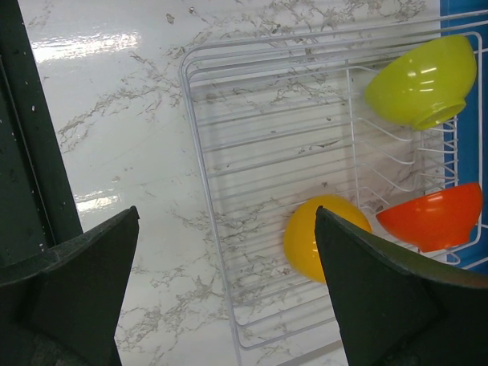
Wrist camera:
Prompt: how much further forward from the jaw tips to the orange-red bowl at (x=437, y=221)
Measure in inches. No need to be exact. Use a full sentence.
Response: Along the tool axis, the orange-red bowl at (x=437, y=221) sits beyond the tool tip by 4 inches.

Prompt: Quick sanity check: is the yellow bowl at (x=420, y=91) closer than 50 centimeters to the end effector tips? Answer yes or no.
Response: yes

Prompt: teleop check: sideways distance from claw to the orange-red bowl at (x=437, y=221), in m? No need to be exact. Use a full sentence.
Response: With respect to the gripper tips, the lateral displacement of the orange-red bowl at (x=437, y=221) is 0.22 meters right.

